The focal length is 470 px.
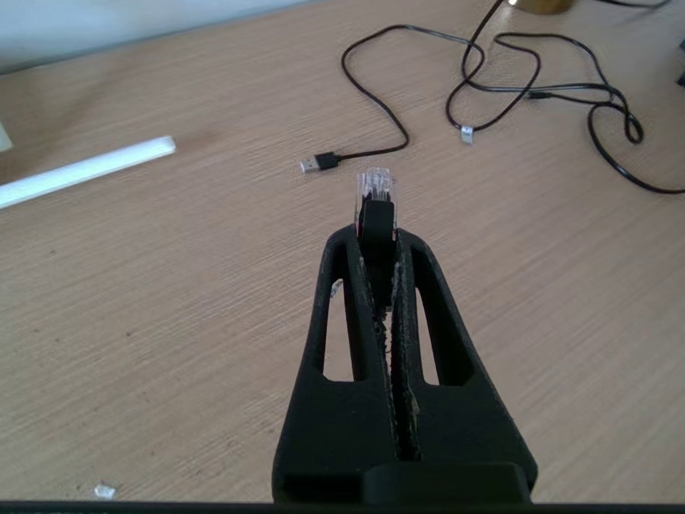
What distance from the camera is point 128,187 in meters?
0.335

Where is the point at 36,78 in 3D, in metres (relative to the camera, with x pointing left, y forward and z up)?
(0.244, 0.366, 0.142)

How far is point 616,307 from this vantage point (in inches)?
14.05

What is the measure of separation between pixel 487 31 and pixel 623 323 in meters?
0.337

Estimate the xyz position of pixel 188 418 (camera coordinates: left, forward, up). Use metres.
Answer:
(0.091, 0.269, -0.095)

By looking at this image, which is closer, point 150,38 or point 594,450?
point 594,450

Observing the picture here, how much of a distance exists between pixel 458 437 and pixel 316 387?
0.025 meters

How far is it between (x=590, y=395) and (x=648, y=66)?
16.20 inches

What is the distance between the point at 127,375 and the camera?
0.901 feet

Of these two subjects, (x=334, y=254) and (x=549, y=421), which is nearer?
(x=334, y=254)

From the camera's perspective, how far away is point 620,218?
40.3 cm

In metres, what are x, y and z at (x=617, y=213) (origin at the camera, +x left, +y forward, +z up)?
(-0.238, 0.405, 0.037)

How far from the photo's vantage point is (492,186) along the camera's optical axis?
1.298ft

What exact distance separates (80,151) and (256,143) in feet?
0.426

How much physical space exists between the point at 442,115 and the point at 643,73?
0.874 feet

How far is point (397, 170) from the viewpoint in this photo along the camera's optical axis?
1.269 ft

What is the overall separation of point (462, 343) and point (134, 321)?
0.832ft

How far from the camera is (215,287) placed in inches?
12.19

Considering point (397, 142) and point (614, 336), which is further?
point (397, 142)

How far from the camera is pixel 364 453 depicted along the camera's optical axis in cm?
7.1

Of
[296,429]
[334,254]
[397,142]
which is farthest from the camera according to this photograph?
[397,142]

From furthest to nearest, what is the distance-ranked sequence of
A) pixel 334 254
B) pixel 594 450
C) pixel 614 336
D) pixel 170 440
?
pixel 614 336, pixel 594 450, pixel 170 440, pixel 334 254

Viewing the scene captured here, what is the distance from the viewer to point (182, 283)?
30.7 centimetres
